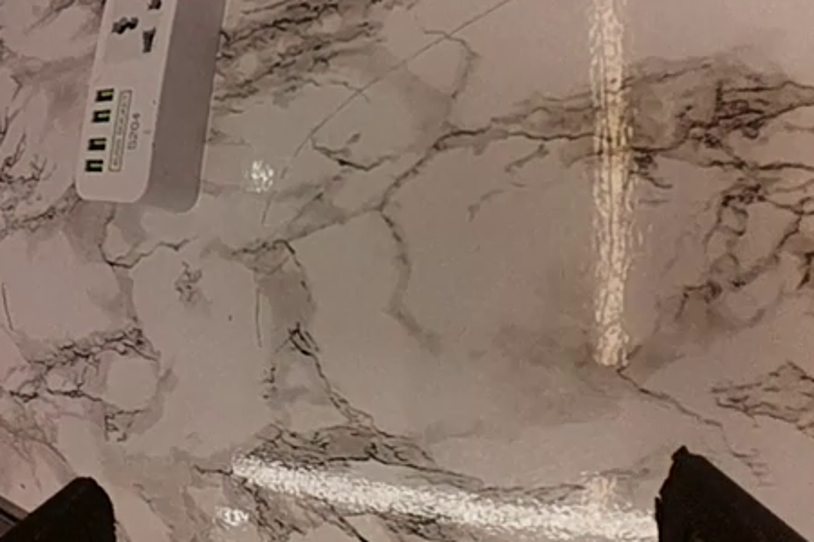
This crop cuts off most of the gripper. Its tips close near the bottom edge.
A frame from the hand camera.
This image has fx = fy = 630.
Question: Operator question: is the white power strip to the gripper's left in this view?
Answer: yes

Question: Find the depth of the white power strip. (in mm) Answer in a sentence.
Answer: The distance between the lens and the white power strip is 240 mm.

Question: Up or down, and how much, to bring the fingers in line with the white power strip in the wrist camera picture? (in mm) Answer in a sentence.
Answer: In the gripper frame, the vertical correction needed to align with the white power strip is 27 mm up.

